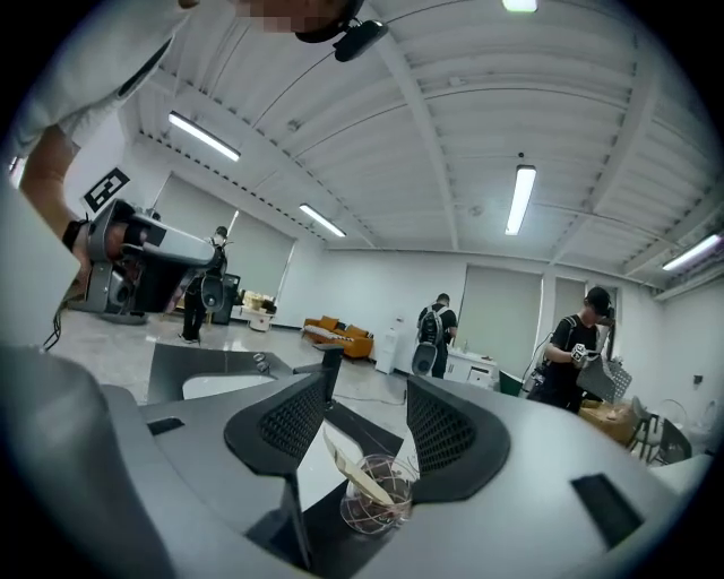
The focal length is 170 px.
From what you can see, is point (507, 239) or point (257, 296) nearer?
point (507, 239)

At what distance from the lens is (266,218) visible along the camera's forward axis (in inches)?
147.96

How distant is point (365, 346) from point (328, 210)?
316.2cm

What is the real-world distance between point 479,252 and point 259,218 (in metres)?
5.003

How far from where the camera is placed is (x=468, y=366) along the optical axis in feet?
7.765

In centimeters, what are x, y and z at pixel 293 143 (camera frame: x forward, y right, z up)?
(179.9, -94.0, 200.2)

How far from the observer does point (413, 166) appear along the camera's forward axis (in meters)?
1.857

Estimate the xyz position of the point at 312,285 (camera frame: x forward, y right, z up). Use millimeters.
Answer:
(5195, -1560, 145)

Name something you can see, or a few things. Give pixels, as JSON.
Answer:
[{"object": "pale toothbrush", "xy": [353, 468]}, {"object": "glass cup", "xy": [372, 502]}]

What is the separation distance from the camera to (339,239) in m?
4.911

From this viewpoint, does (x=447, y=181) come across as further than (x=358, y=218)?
No

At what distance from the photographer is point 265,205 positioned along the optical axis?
3638 millimetres

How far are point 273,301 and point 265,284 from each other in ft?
1.722

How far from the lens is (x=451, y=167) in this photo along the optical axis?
1.677 m

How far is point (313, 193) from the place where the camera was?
2.658 m

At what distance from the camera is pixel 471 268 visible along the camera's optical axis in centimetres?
330.4

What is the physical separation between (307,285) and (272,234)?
1.787 m

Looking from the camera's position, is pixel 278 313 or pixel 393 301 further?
pixel 278 313
